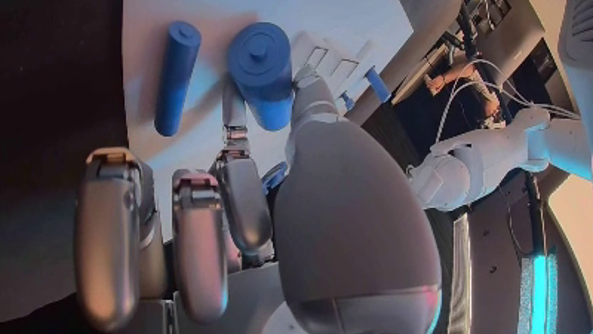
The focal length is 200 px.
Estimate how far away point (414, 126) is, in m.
2.098
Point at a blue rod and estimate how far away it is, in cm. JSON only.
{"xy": [177, 77], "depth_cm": 7.9}
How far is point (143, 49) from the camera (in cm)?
7.1
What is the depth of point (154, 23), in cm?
6.6
